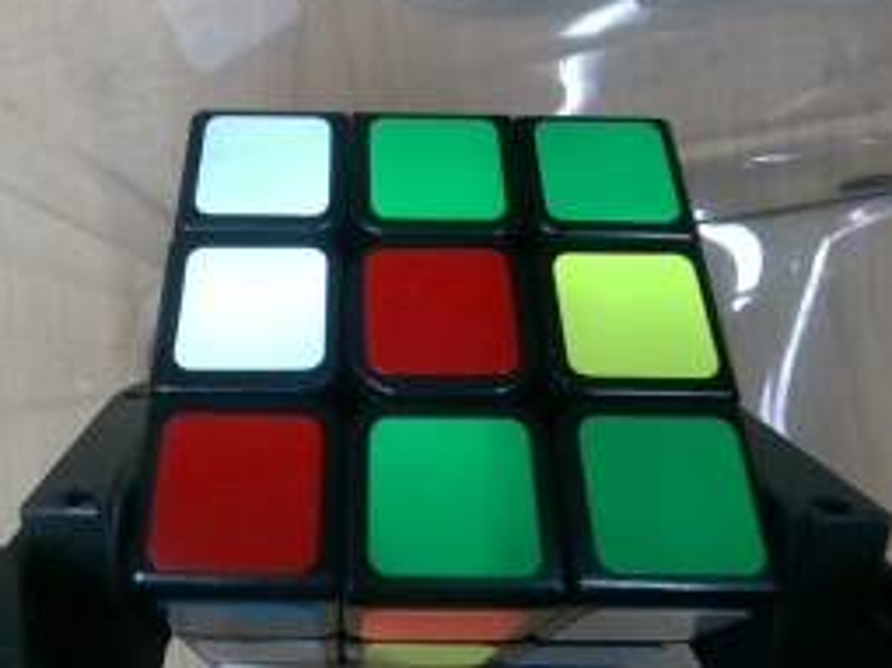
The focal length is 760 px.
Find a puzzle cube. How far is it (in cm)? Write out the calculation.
Pixel: (446, 351)
Endpoints: (152, 391), (732, 403)
Apparent span = √((732 − 152)² + (403 − 391)²) = 580 px
Real span ≈ 5.9 cm
Depth = focal length × real span ÷ apparent span = 760 × 5.9 ÷ 580 = 7.7 cm
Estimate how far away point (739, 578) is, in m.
0.068
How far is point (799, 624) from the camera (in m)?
0.071
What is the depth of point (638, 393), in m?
0.077
